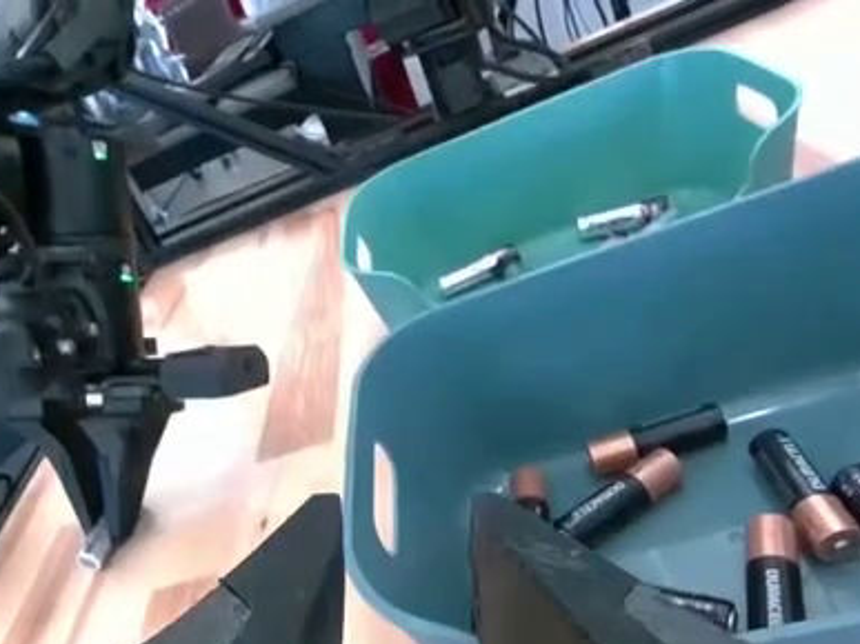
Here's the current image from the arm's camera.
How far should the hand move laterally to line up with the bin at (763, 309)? 5.5 inches to the right, approximately.
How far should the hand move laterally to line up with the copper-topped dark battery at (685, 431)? 4.6 inches to the right, approximately.
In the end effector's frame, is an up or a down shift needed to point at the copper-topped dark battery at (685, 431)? You'd move down.
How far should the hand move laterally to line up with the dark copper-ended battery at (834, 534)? 5.2 inches to the right, approximately.
